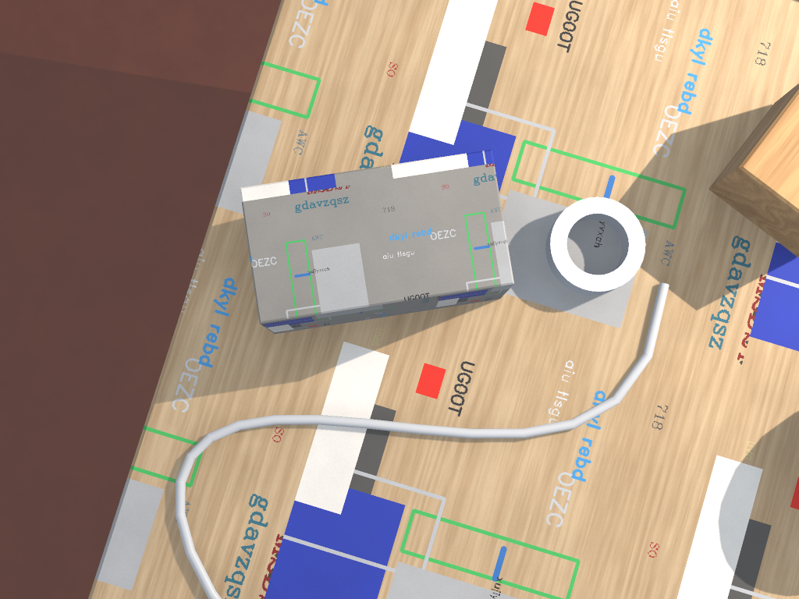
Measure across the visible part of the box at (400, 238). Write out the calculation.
Real size ~ 11.9 cm
Edge pixels: (250, 261), (503, 223)
Size in the image = sqrt((503 - 250)**2 + (261 - 223)**2) = 256 px
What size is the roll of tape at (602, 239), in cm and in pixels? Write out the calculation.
Real size ~ 5.2 cm
Edge pixels: (560, 281), (631, 211)
Size in the image = sqrt((631 - 560)**2 + (281 - 211)**2) = 100 px
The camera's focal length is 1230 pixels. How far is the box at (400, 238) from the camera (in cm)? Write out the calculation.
Distance from the camera = focal length * real size / size in the image = 1230 * 11.9 / 256 = 57.2 cm
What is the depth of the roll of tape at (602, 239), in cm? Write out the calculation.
Distance from the camera = focal length * real size / size in the image = 1230 * 5.2 / 100 = 64.0 cm
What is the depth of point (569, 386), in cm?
64.7
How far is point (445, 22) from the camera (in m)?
0.664
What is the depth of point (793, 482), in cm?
64.3
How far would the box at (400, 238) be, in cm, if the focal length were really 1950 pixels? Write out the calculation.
Distance from the camera = focal length * real size / size in the image = 1950 * 11.9 / 256 = 90.6 cm
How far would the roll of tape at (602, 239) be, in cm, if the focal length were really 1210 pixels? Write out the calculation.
Distance from the camera = focal length * real size / size in the image = 1210 * 5.2 / 100 = 62.9 cm
